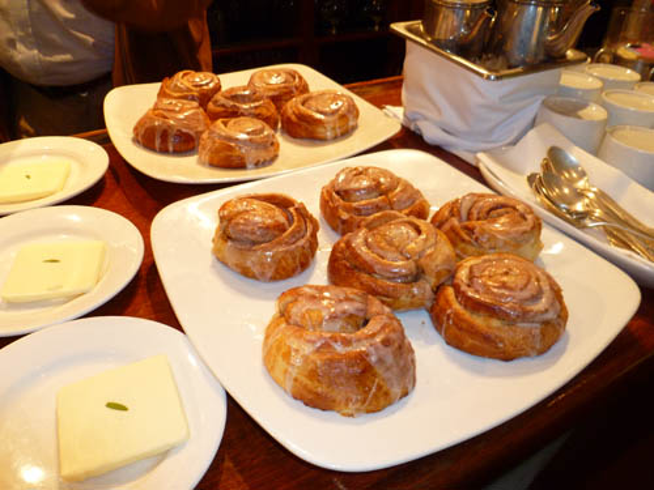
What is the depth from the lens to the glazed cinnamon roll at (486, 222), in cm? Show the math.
Edge pixels: (430, 222), (541, 225)
Actual size across the view ≈ 10.4 cm
Size in the image = sqrt((541 - 430)^2 + (225 - 222)^2) = 111 px
Focal length ≈ 530 px
Distance from the camera = focal length * actual size / size in the image = 530 * 10.4 / 111 = 49.7 cm
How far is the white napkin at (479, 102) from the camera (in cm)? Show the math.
Edge pixels: (404, 58), (556, 87)
Actual size across the view ≈ 21.9 cm
Size in the image = sqrt((556 - 404)^2 + (87 - 58)^2) = 155 px
Distance from the camera = focal length * actual size / size in the image = 530 * 21.9 / 155 = 74.9 cm
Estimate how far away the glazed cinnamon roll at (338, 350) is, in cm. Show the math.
Edge pixels: (261, 352), (414, 352)
Actual size across the view ≈ 10.7 cm
Size in the image = 414 - 261 = 153 px
Distance from the camera = focal length * actual size / size in the image = 530 * 10.7 / 153 = 37.1 cm
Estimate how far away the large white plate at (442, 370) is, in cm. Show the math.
Edge pixels: (166, 291), (642, 294)
Actual size across the view ≈ 43.6 cm
Size in the image = sqrt((642 - 166)^2 + (294 - 291)^2) = 476 px
Distance from the camera = focal length * actual size / size in the image = 530 * 43.6 / 476 = 48.5 cm
